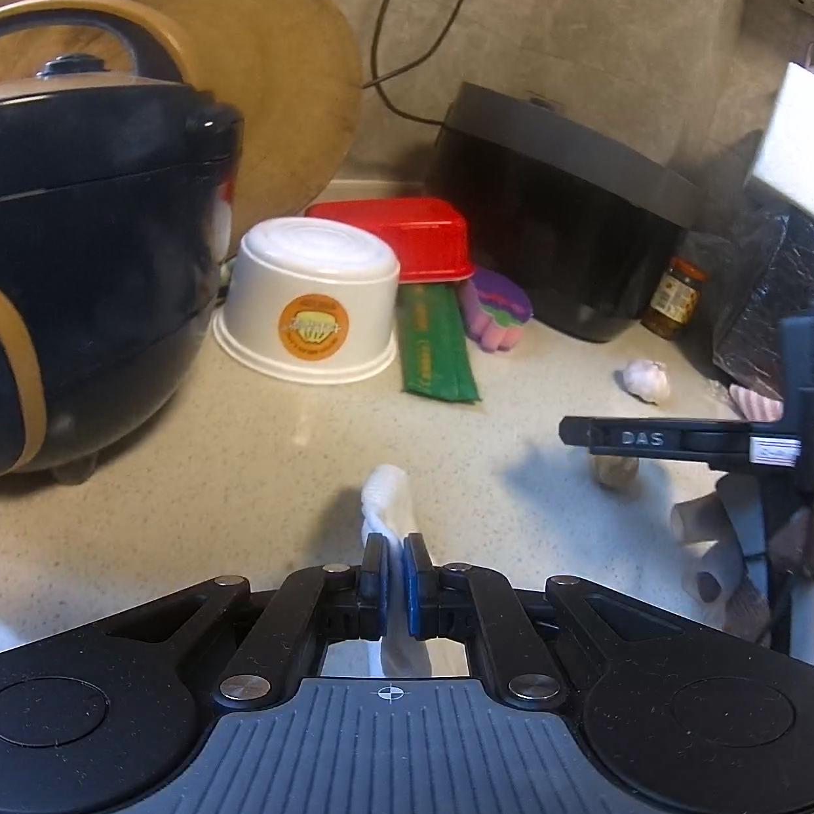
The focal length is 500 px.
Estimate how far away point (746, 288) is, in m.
0.508
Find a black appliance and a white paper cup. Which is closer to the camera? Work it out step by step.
Black appliance: pixel (571, 213), depth: about 46.6 cm
White paper cup: pixel (309, 311), depth: about 32.3 cm
Compare the depths: 32.3 < 46.6
Answer: white paper cup
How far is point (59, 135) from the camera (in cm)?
11.6
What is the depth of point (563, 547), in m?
0.285
